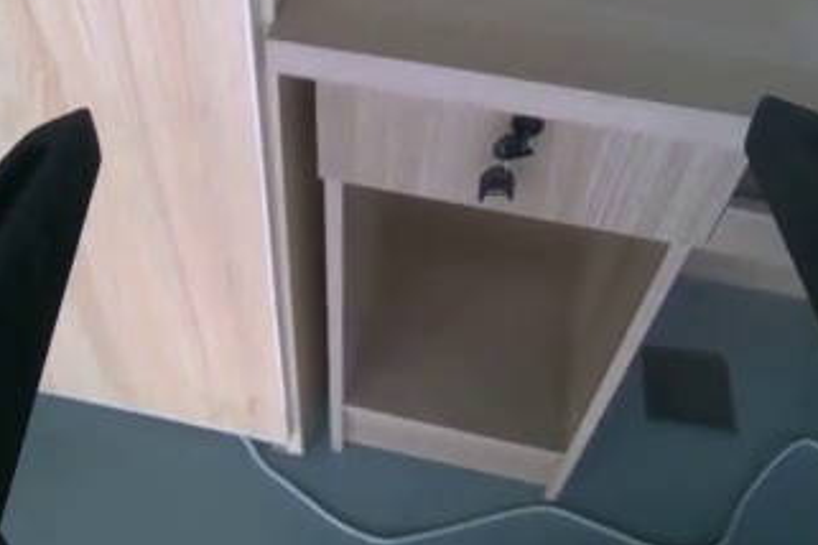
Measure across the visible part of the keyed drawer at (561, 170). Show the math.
Physical span ≈ 28.3 cm
Edges: (320, 126), (726, 200)
Span in the image = sqrt((726 - 320)^2 + (200 - 126)^2) = 413 px
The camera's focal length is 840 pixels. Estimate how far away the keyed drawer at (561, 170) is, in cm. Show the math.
Depth = focal length * physical span / span in the image = 840 * 28.3 / 413 = 57.6 cm
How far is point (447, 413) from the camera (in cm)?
97.8
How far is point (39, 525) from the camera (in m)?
1.008
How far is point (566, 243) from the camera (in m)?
1.109
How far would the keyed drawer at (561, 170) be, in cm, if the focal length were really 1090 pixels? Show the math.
Depth = focal length * physical span / span in the image = 1090 * 28.3 / 413 = 74.7 cm
